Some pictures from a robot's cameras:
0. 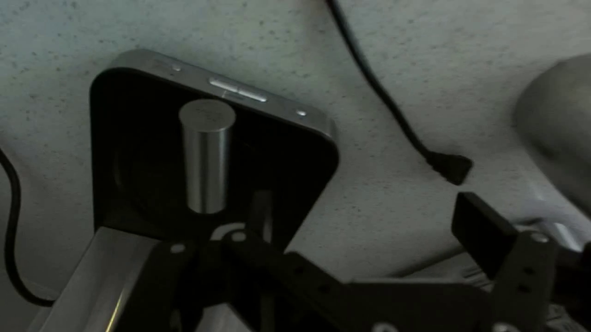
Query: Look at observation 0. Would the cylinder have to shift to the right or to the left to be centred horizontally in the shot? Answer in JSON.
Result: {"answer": "right"}
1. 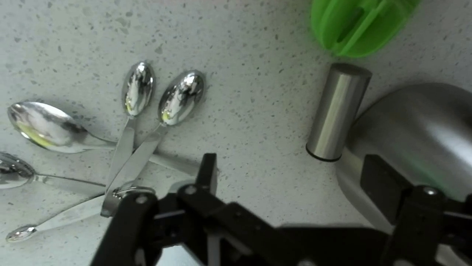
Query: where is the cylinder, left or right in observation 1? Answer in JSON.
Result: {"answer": "right"}
